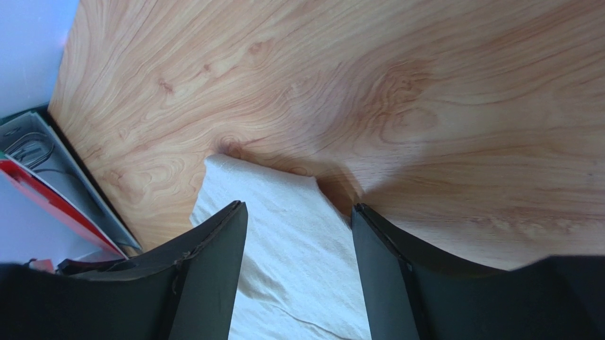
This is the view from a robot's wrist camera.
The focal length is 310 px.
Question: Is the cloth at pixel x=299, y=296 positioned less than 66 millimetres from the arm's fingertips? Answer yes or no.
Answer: no

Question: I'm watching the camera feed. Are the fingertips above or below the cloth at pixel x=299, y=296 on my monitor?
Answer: above

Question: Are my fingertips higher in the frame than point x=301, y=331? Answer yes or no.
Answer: yes

